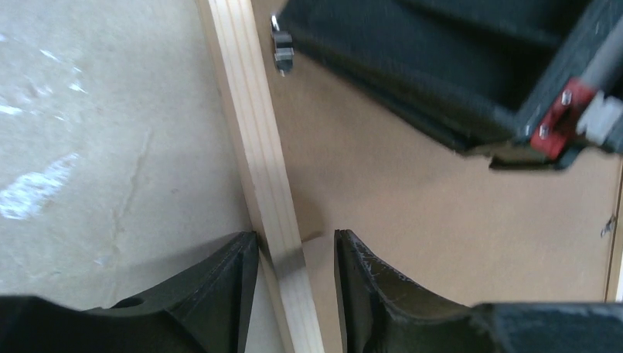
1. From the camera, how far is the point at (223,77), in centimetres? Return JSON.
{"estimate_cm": 13}
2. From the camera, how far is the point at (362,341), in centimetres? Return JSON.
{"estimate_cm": 8}
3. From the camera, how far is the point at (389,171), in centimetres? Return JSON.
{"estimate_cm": 18}
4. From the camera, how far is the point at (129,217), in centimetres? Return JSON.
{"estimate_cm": 13}
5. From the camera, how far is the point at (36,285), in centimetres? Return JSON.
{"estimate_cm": 12}
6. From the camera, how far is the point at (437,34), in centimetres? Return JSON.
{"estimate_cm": 10}
